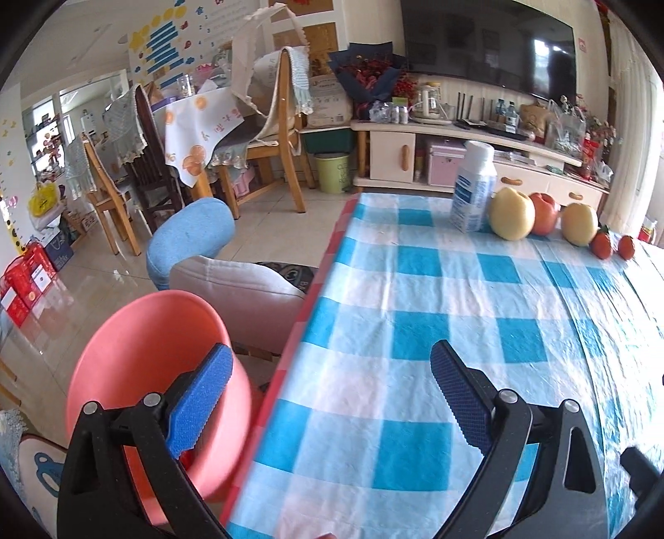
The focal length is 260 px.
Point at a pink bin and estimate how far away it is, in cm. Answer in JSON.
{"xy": [136, 353], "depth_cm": 22.2}
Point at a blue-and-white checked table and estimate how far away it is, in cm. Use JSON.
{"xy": [415, 331], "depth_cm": 22.7}
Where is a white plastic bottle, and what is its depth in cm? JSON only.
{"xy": [473, 187], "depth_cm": 29.6}
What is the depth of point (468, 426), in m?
0.07
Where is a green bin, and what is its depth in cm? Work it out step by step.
Position in the image: (332, 172)
Opposite edges: (317, 174), (349, 172)
Span in pixels = √((349 - 317)² + (174 - 172)²) = 32 px
True span ≈ 18.9 cm
Depth = focal length × true span / span in pixels = 260 × 18.9 / 32 = 153.6 cm
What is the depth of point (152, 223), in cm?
127.4
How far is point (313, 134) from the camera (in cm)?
130.9
